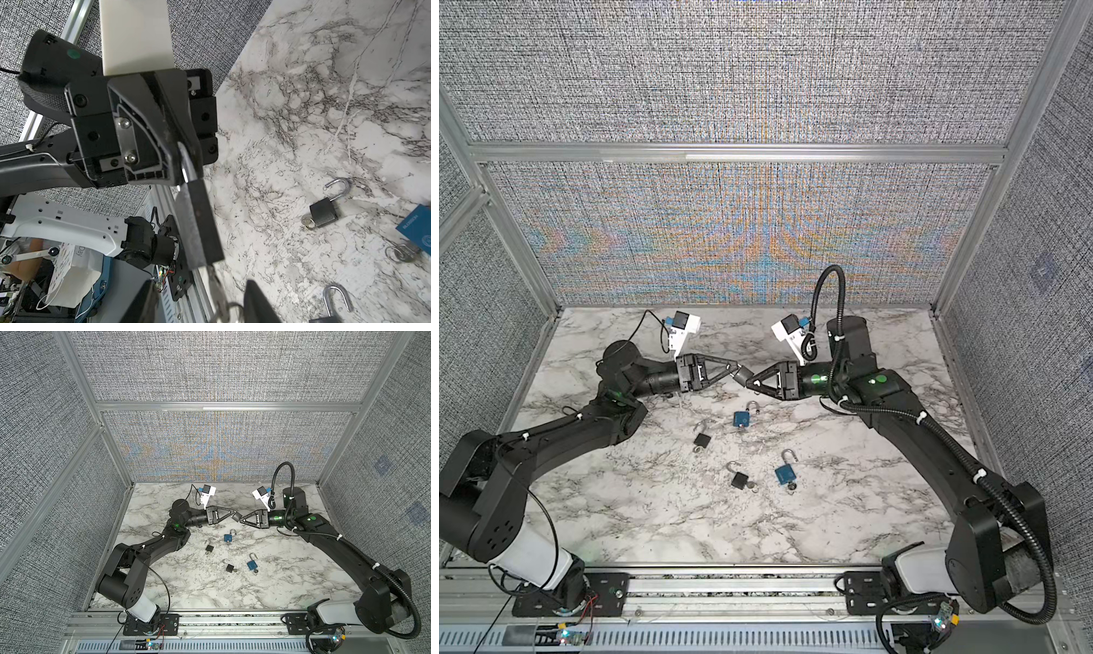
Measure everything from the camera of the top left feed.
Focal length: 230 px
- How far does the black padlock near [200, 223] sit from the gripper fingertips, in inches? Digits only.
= 1.2
